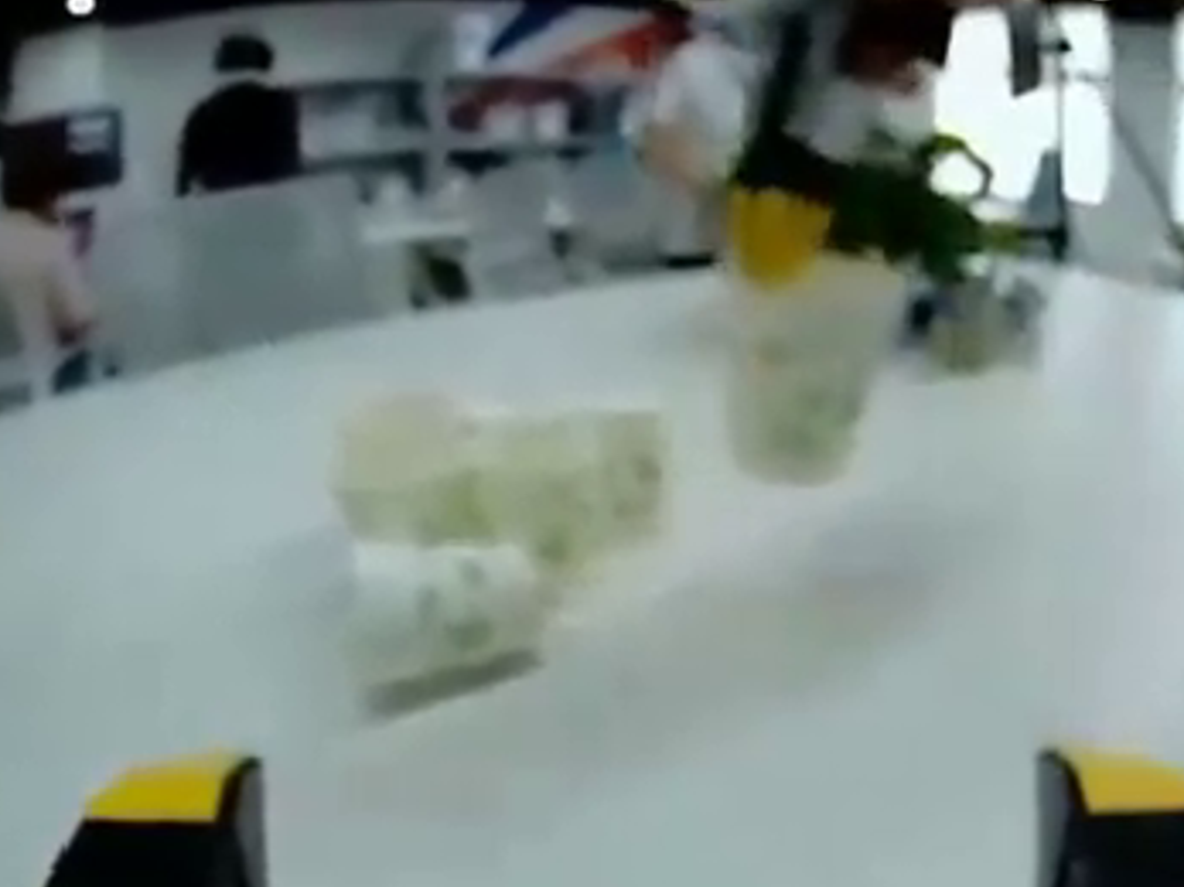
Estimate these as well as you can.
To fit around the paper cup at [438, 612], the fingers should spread 6 cm.
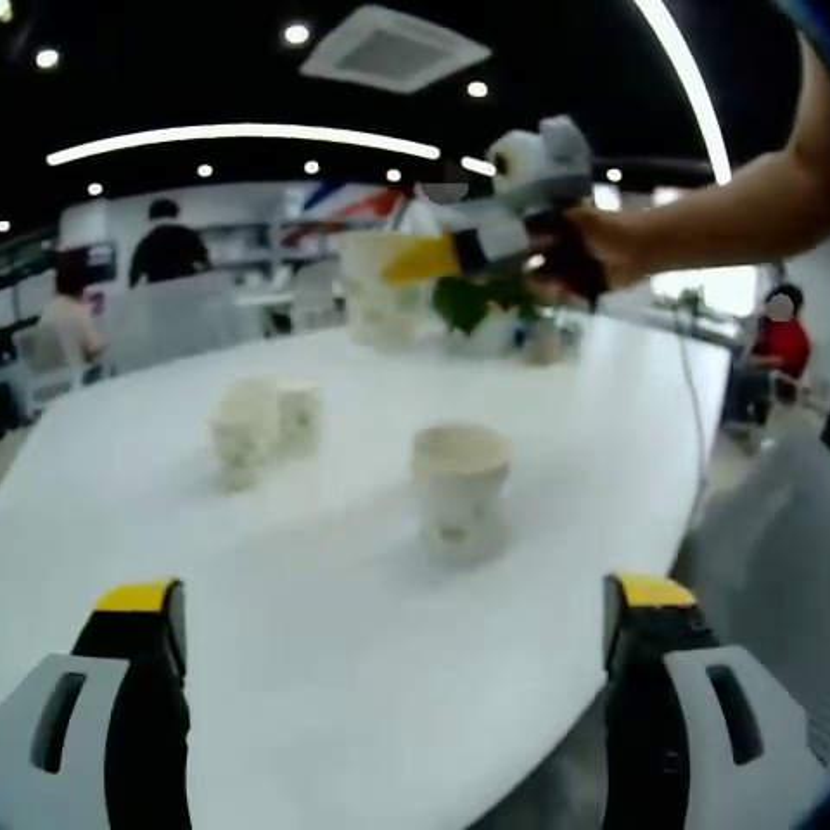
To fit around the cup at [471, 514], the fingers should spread 6 cm.
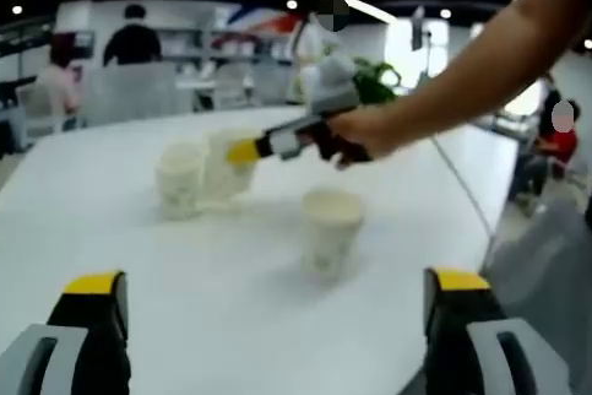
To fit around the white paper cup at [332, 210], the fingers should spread 5 cm.
